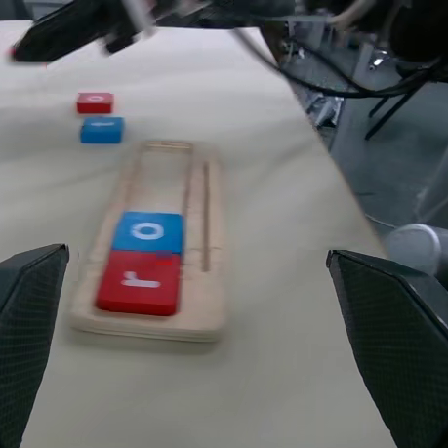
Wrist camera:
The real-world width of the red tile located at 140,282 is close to 2.9 cm.
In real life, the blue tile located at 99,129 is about 2.9 cm long.
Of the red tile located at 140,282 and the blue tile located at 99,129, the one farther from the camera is the blue tile.
